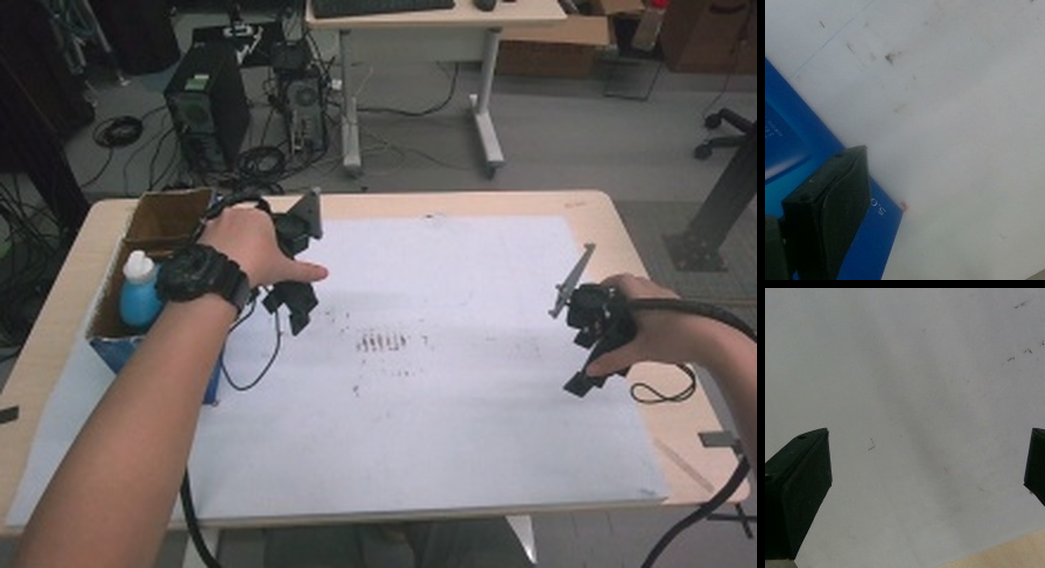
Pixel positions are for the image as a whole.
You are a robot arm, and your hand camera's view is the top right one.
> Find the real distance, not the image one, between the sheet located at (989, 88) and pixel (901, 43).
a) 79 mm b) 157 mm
a
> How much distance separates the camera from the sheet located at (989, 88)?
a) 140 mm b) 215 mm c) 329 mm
b
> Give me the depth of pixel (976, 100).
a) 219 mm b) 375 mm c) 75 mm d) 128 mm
a
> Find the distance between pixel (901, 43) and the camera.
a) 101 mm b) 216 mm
b
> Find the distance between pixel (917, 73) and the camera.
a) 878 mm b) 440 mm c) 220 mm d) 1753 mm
c
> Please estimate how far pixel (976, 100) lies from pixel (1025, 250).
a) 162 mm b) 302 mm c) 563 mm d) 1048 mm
a
